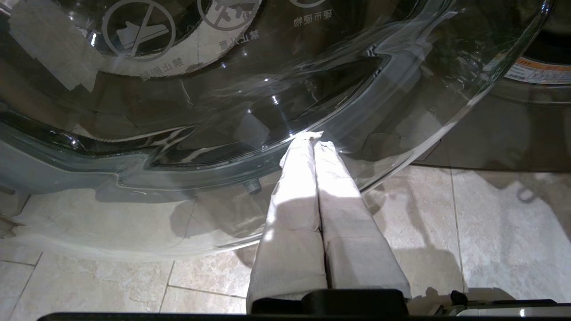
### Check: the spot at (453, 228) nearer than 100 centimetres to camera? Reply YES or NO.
YES

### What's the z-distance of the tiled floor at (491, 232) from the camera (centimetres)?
70.0 centimetres

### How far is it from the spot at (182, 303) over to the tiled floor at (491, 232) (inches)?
29.5 inches

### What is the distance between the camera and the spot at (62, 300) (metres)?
0.671 metres

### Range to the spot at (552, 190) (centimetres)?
73.8 centimetres

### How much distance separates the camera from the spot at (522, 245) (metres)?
0.683 metres

